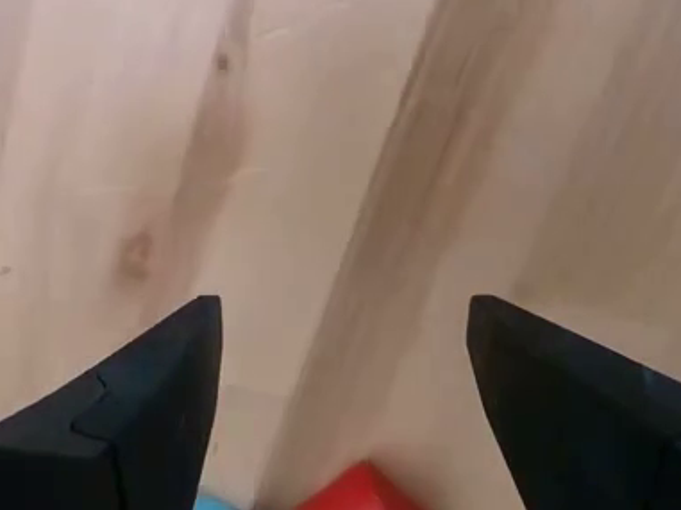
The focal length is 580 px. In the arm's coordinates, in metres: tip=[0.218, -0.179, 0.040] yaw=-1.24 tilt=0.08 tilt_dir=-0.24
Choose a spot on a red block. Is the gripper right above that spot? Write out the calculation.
Red block: at (363, 507)
Going straight down, the gripper lands at: (318, 248)
Offset right in the image ~ 0.012 m
Offset up in the image ~ -0.071 m
Image right, in the arm's axes = (cos(yaw), sin(yaw)) = (cos(-1.24), sin(-1.24)) = (0.325, -0.946)
Image up, in the arm's axes = (-sin(yaw), cos(yaw)) = (0.946, 0.325)
Move = offset right * image right + offset up * image up = 0.012 * (0.325, -0.946) + (-0.071) * (0.946, 0.325) = (-0.063, -0.034) m
Target = tip + move = (0.218, -0.179) + (-0.063, -0.034) = (0.155, -0.213) m
Distance to move = sqrt((-0.063)**2 + (-0.034)**2) = 0.072 m
Lined up (within 0.02 m)? 0.072 >= 0.02, so no
